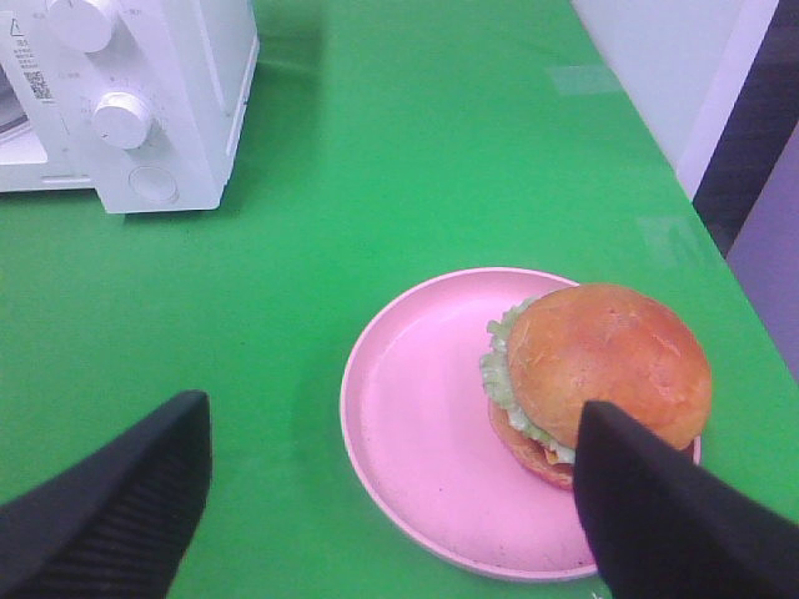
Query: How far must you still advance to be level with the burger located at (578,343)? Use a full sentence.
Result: The approach depth from the fingertips to the burger located at (578,343) is about 18 cm.
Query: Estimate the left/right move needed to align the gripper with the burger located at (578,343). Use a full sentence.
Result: The left-right offset of the burger located at (578,343) with respect to the end effector is 9 cm right.
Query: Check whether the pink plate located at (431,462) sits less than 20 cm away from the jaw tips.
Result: No
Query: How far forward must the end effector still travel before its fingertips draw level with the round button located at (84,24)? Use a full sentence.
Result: In the gripper's forward direction, the gap from the tips to the round button located at (84,24) measures 31 cm.
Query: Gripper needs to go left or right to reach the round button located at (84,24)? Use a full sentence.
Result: For alignment with the round button located at (84,24), the direction of travel is left.
